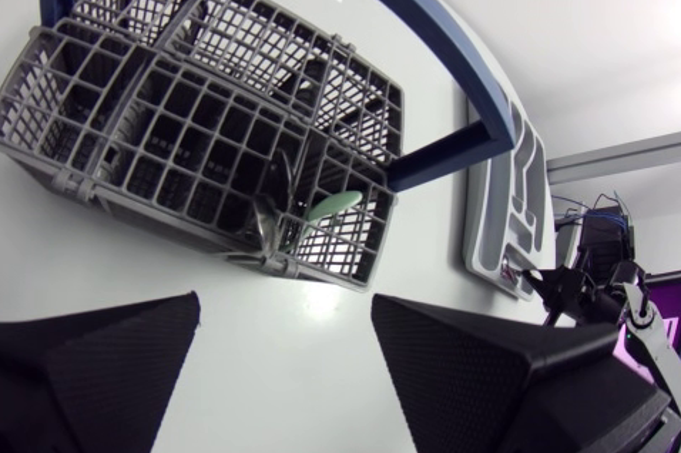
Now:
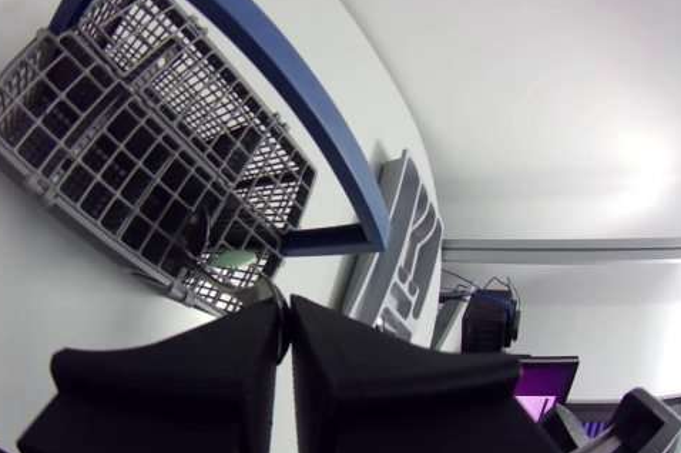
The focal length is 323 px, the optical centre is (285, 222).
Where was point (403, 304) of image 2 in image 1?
[524, 236]
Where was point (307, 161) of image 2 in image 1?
[388, 80]
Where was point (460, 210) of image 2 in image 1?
[552, 126]
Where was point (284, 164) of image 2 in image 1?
[362, 92]
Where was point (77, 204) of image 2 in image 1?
[122, 188]
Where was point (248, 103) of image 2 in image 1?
[298, 32]
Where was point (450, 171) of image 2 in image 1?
[531, 86]
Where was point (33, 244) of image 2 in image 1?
[106, 256]
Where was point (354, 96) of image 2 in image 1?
hidden
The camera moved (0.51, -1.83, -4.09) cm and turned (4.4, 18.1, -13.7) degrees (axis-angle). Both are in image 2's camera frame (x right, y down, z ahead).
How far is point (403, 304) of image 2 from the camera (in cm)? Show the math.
In image 1: (524, 236)
Lens distortion: too large to triangulate
Depth ≈ 63.4 cm
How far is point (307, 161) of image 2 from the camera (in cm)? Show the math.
In image 1: (388, 80)
Lens distortion: too large to triangulate
Depth ≈ 26.4 cm
